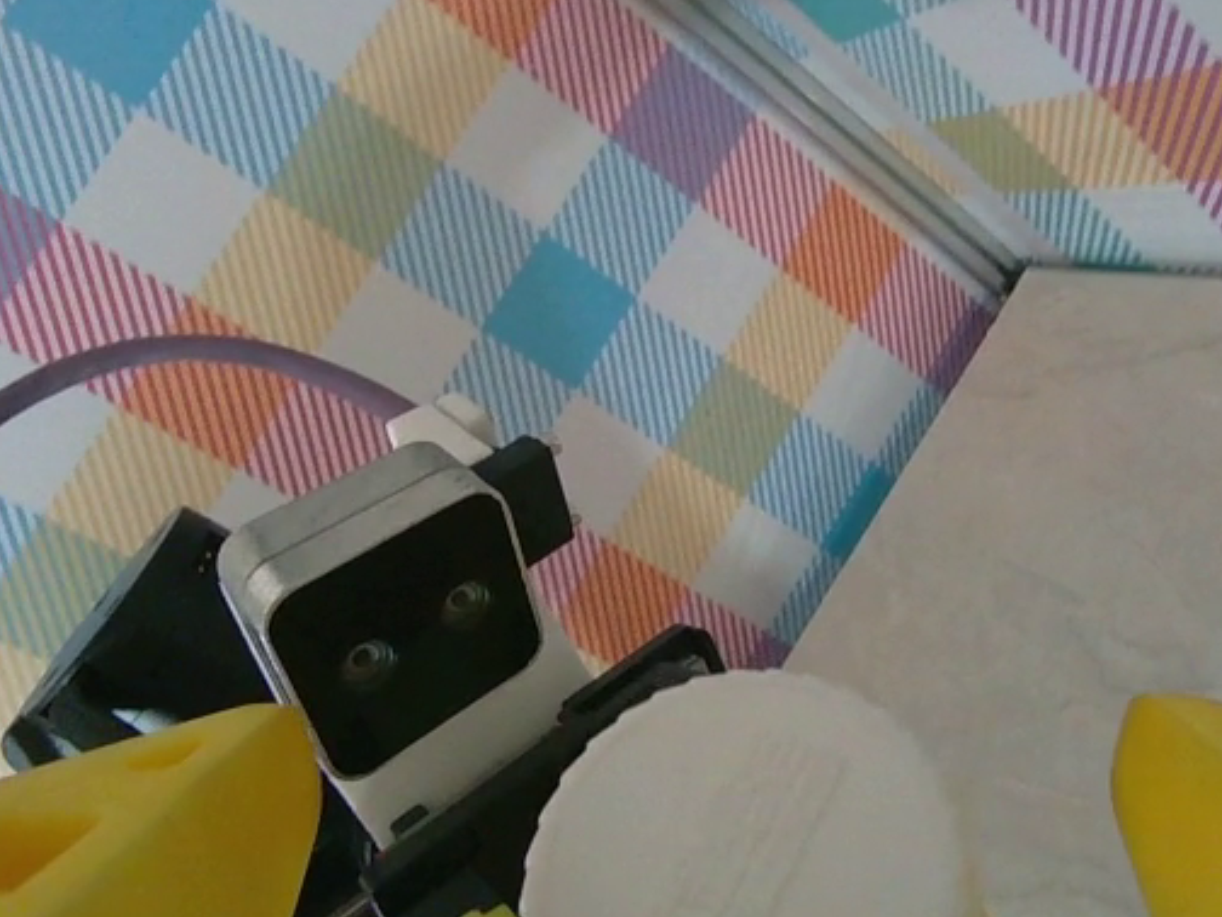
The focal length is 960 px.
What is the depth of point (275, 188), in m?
0.65
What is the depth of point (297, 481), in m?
0.68
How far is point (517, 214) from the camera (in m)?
0.70
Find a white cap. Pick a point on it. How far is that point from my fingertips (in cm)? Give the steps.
Where the fingertips would meet: at (709, 751), depth ≈ 9.3 cm
White cap: at (757, 823), depth ≈ 8.8 cm
Forward = object depth − fingertip depth = 8.8 − 9.3 = -0.5 cm
Right of the fingertips ≈ 0.4 cm
Down from the fingertips ≈ 0.5 cm
Straight-line distance = √(forward² + right² + down²) = √((-0.5)² + 0.4² + 0.5²) = 0.8 cm
